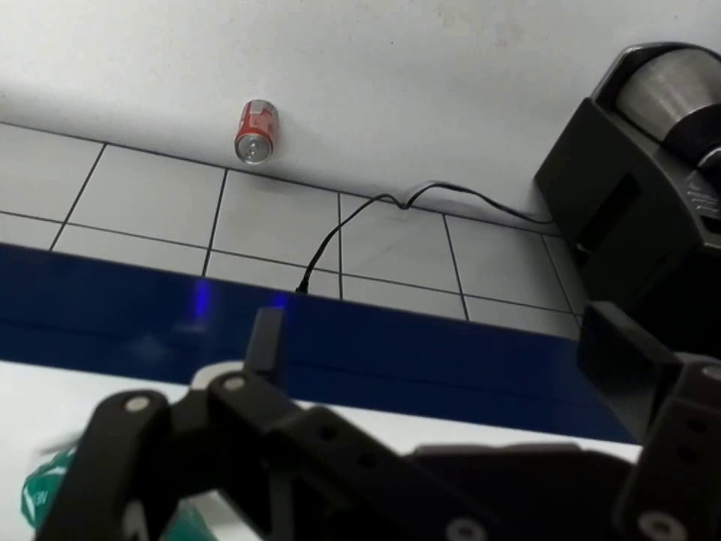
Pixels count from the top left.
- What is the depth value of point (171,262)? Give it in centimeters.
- 75.8 centimeters
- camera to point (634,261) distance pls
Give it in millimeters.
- 723 millimeters
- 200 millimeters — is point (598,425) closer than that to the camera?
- no
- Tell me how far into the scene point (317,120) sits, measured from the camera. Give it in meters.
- 0.884 meters
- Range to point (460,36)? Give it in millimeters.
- 801 millimeters
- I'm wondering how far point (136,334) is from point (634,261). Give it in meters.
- 0.647 meters
